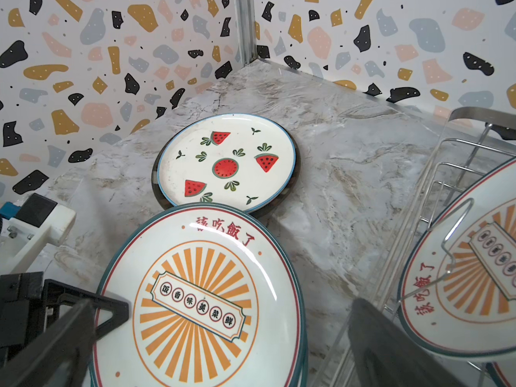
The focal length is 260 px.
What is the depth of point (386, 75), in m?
0.481
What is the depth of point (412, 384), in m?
0.064
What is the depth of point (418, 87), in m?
0.453
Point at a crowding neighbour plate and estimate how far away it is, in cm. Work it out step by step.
Location: (229, 162)
Edges: (157, 158), (297, 165)
Size in pixels = sqrt((297 - 157)^2 + (165 - 158)^2) = 140 px
Actual size: about 21.5 cm
Distance from the camera = focal length * actual size / size in pixels = 260 * 21.5 / 140 = 39.9 cm
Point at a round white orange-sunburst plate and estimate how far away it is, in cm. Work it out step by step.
Location: (211, 338)
Edges: (128, 301), (302, 301)
Size in pixels = 302 - 128 = 174 px
Actual size: about 17.7 cm
Distance from the camera = focal length * actual size / size in pixels = 260 * 17.7 / 174 = 26.4 cm
